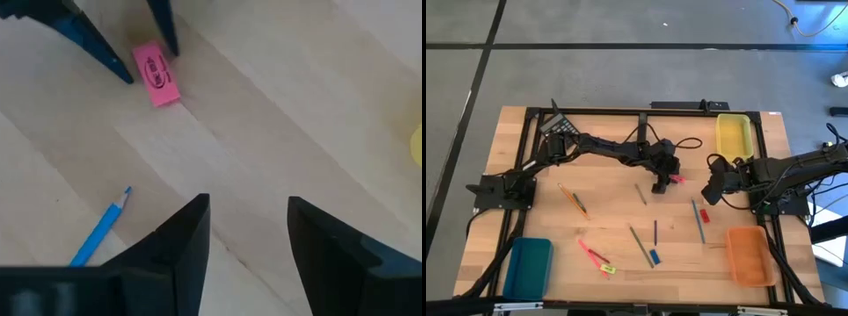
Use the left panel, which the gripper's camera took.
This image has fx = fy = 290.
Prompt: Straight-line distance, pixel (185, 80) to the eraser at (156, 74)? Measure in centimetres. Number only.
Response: 2.1

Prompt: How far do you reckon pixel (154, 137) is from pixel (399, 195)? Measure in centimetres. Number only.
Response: 17.5

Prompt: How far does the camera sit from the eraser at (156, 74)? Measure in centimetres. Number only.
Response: 20.1

